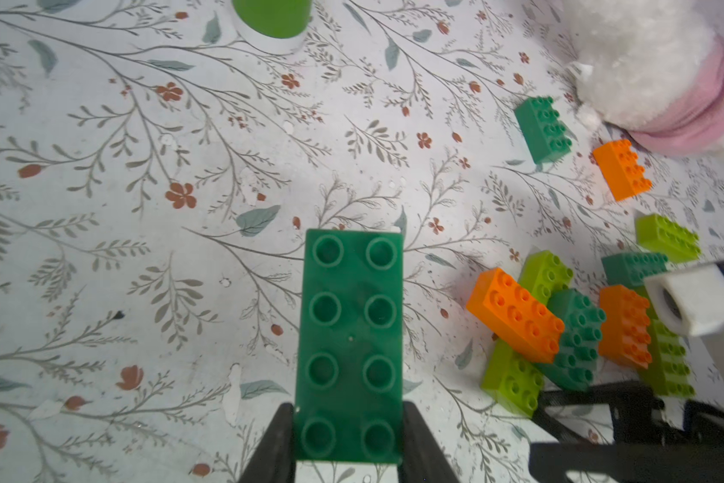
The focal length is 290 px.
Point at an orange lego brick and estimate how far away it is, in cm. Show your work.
Position in the image: (503, 303)
Endpoints: (500, 337), (533, 298)
Size in pixels = sqrt((533 - 500)^2 + (337 - 298)^2) = 51 px
Real size: about 3.6 cm
Depth = focal length * real size / size in pixels = 290 * 3.6 / 51 = 20.5 cm
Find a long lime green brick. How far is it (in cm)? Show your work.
Position in the image: (514, 380)
Endpoints: (495, 400), (527, 361)
Size in pixels = sqrt((527 - 495)^2 + (400 - 361)^2) = 50 px
Real size: about 3.5 cm
Depth = focal length * real size / size in pixels = 290 * 3.5 / 50 = 20.3 cm
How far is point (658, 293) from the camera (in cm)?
17.0
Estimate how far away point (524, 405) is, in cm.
20.2
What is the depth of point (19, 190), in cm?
16.2
